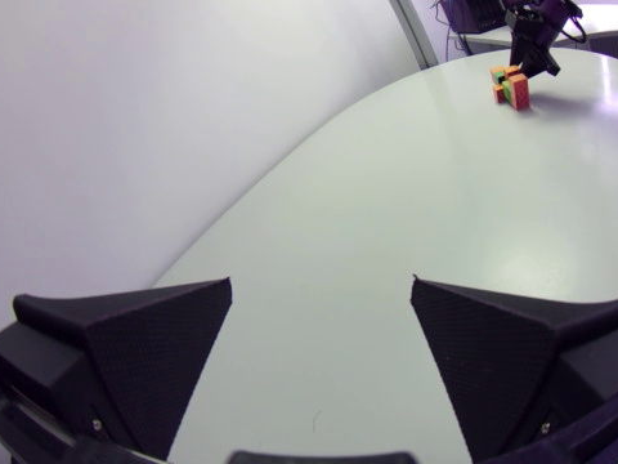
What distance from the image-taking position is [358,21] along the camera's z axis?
0.904 meters

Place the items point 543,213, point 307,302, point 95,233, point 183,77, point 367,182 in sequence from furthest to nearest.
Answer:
point 183,77 → point 95,233 → point 367,182 → point 307,302 → point 543,213

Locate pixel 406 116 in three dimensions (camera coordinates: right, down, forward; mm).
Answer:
(223, -262, 607)

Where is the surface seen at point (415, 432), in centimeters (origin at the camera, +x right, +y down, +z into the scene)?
(7.7, 15.3, 17.2)

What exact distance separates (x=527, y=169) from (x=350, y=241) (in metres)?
0.259

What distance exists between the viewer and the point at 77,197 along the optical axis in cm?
50.1

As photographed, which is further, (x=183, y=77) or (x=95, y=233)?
(x=183, y=77)

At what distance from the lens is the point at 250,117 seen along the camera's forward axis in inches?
29.02

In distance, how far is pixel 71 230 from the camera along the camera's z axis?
49.9 centimetres

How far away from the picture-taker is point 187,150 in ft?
2.137

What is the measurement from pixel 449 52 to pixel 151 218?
156.7cm

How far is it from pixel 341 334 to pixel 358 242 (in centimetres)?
13.3

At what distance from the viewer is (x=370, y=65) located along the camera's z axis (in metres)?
0.975

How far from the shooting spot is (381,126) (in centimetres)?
62.7

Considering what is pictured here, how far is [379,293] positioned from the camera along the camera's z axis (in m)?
0.297

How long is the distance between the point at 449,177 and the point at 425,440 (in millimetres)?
331

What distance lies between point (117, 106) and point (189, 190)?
0.913 feet

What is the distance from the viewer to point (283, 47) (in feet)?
2.465

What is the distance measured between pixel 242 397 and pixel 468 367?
277 mm

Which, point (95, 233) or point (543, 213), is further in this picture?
point (95, 233)

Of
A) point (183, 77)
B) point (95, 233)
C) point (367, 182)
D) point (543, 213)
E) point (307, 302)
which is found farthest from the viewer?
point (183, 77)

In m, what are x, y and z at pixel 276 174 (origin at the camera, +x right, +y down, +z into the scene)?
(-0.084, -0.145, 0.732)

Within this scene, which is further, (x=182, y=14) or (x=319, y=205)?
(x=182, y=14)
